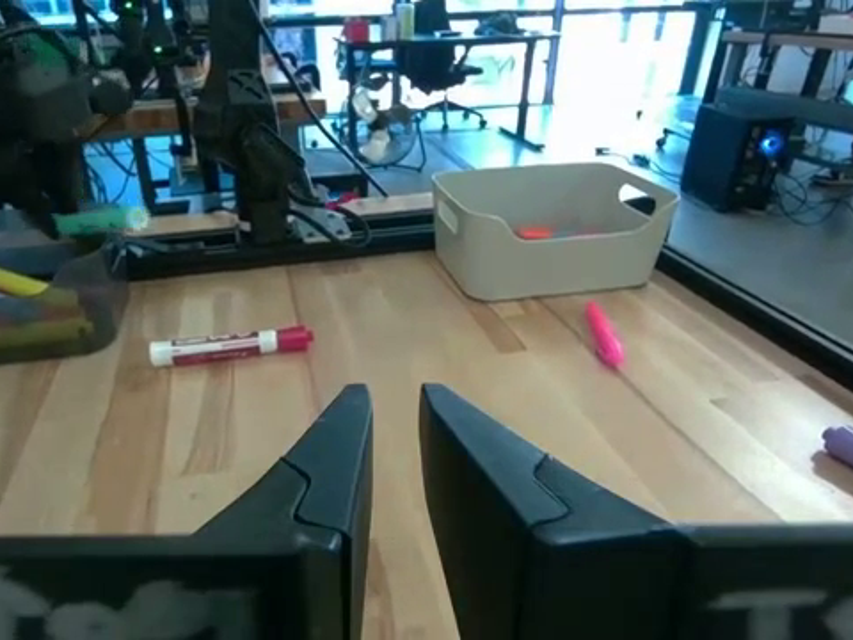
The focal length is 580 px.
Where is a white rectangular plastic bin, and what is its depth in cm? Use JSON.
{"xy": [596, 256], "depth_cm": 49.5}
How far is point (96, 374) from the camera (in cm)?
42.8
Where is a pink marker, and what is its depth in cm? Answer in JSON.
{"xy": [608, 347], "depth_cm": 42.3}
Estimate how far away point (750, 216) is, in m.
2.970
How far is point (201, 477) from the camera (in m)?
0.333
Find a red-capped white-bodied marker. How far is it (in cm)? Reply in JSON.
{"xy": [178, 352], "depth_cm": 42.6}
